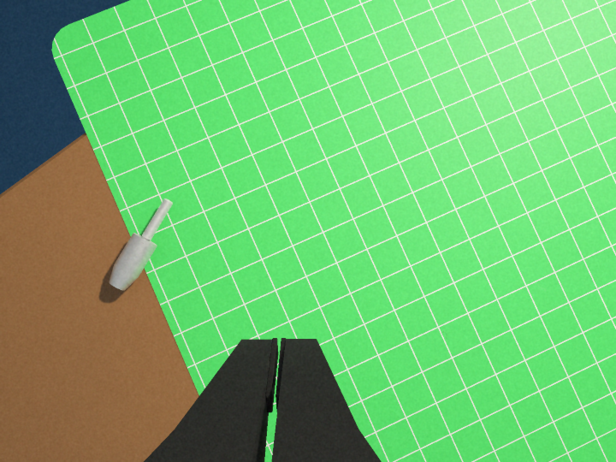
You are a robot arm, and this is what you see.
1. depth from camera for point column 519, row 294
approx. 21.8 centimeters
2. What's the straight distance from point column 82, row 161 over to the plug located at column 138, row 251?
approx. 4.7 centimeters
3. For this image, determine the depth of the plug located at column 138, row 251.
approx. 20.0 centimeters
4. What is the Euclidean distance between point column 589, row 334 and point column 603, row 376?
approx. 1.9 centimeters
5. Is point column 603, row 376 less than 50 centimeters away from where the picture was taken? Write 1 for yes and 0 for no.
1
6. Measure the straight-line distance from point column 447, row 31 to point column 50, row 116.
approx. 112.9 centimeters
